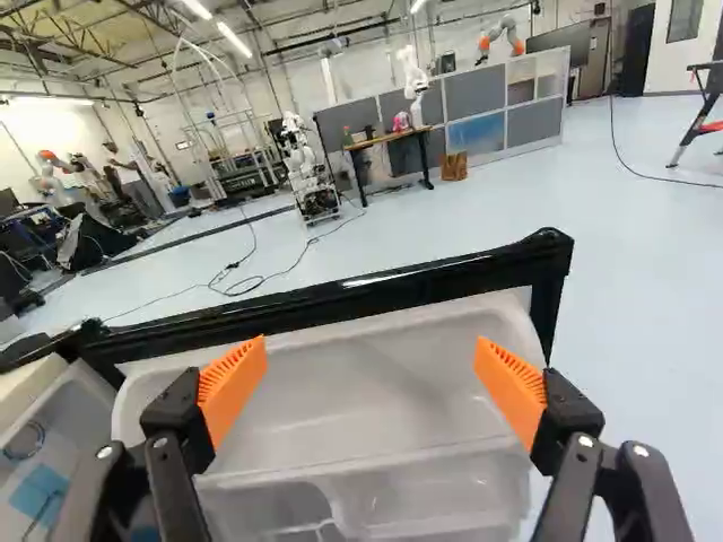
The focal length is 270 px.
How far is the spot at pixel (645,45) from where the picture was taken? 6.051 meters
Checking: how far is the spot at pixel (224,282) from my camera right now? 2.419 meters
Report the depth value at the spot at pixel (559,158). 3.387 meters
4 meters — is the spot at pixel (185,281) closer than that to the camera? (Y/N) Y
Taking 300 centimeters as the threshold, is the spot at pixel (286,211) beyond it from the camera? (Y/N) Y
